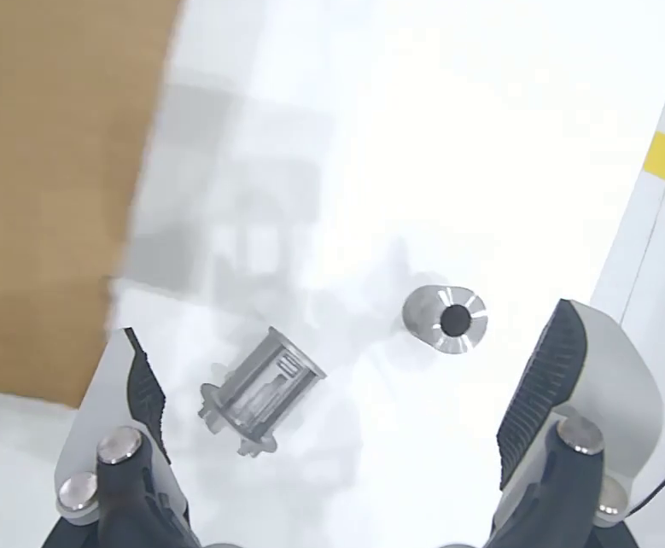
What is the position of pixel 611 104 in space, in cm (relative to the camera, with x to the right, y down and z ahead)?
(19.6, -11.9, 27.8)

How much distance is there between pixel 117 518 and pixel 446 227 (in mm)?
245

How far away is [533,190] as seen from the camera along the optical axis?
277mm

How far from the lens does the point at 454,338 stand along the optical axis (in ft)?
0.746

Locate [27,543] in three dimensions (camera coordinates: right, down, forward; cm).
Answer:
(-20.3, 17.9, 27.0)

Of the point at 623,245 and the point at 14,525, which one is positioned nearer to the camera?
the point at 14,525

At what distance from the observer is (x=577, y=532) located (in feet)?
0.205

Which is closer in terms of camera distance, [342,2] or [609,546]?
[609,546]

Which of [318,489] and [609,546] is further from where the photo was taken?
[318,489]

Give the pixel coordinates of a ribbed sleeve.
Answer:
(260, 392)

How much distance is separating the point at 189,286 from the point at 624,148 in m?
0.316

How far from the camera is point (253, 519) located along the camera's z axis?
0.910ft

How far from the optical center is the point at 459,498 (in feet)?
0.926

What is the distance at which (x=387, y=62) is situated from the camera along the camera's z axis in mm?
270

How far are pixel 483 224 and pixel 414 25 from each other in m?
0.140

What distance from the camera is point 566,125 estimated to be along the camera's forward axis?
27.7cm

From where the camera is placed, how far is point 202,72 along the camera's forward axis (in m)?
0.266

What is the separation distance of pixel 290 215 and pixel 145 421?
0.193 m
